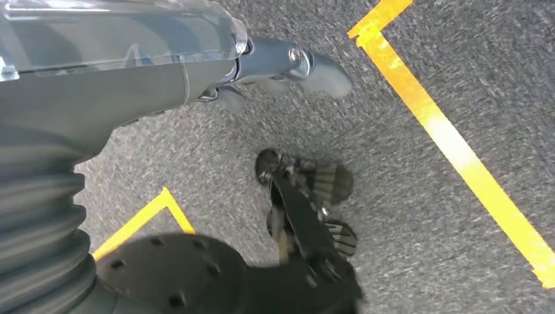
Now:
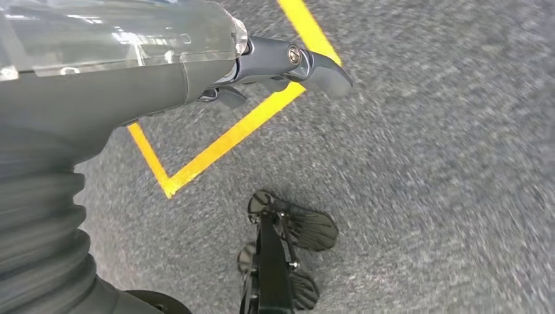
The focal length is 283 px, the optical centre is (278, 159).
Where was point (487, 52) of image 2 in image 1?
out of view
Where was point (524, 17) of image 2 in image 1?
out of view
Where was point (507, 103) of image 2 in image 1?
out of view
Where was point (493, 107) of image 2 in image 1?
out of view
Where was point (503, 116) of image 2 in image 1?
out of view
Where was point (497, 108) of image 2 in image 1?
out of view
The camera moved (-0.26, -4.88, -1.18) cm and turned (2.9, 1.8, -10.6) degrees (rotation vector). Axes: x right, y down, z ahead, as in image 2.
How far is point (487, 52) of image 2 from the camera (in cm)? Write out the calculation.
In image 1: out of view, so can't triangulate
Depth ~ 17.2 cm
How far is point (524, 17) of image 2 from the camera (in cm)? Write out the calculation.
In image 1: out of view, so can't triangulate
Depth ~ 16.4 cm
